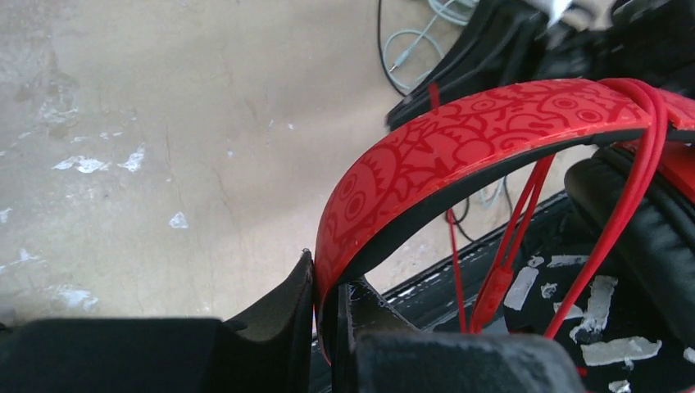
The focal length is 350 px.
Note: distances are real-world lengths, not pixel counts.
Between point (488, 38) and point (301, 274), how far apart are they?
0.233 meters

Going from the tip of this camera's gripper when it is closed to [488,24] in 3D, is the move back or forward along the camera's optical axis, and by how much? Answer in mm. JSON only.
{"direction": "forward", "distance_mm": 111}

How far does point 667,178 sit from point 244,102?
34.9cm

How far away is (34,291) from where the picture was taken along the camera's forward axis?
12.09 inches

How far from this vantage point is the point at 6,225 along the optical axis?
0.297 metres

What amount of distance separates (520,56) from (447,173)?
0.706 feet

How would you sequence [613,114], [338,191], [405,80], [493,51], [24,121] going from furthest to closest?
[405,80] → [24,121] → [493,51] → [338,191] → [613,114]

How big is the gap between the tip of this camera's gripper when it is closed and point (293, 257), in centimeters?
26.2

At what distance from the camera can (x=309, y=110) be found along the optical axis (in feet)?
1.306

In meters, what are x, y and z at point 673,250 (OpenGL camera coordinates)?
(0.104, -0.017, -0.113)

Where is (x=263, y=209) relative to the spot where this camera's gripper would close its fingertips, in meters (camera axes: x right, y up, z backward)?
(-0.090, 0.015, -0.235)

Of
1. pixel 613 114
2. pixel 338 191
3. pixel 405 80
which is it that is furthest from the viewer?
pixel 405 80

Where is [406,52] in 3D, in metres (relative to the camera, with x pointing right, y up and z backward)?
(0.068, 0.184, -0.439)

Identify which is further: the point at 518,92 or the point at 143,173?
the point at 143,173

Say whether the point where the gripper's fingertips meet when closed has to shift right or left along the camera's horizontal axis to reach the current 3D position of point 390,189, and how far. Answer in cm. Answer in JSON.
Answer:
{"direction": "right", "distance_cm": 1.8}

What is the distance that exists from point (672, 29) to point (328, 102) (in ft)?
0.973

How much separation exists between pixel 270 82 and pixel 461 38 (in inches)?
8.00

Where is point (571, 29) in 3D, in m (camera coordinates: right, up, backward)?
(0.159, 0.124, -0.252)

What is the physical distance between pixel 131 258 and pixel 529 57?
0.387 m

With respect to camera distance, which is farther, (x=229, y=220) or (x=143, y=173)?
(x=229, y=220)

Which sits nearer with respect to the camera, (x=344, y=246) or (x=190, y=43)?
(x=344, y=246)

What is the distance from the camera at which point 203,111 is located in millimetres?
354

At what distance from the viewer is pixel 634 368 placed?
5.55 inches

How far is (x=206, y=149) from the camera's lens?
0.358 metres

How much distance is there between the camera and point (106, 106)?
0.321 meters

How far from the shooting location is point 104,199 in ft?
1.064

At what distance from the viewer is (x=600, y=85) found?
9.5 centimetres
